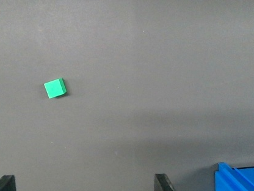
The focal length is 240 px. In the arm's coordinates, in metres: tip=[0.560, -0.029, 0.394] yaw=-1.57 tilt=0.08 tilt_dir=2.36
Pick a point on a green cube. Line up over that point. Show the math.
Green cube: at (55, 88)
Spot straight below the gripper: (106, 102)
Error right in the image ≈ -0.111 m
Error up in the image ≈ 0.038 m
Image right, in the arm's axes = (cos(yaw), sin(yaw)) = (cos(-1.57), sin(-1.57)) = (0.001, -1.000)
Image up, in the arm's axes = (-sin(yaw), cos(yaw)) = (1.000, 0.001)
Move = error right × image right + error up × image up = -0.111 × (0.001, -1.000) + 0.038 × (1.000, 0.001) = (0.038, 0.111) m
New position = tip + move = (0.560, -0.029) + (0.038, 0.111) = (0.598, 0.082) m
Length of the move = √(0.038² + 0.111²) = 0.117 m
Lined up already (within 0.02 m)? 0.117 ≥ 0.02, so no
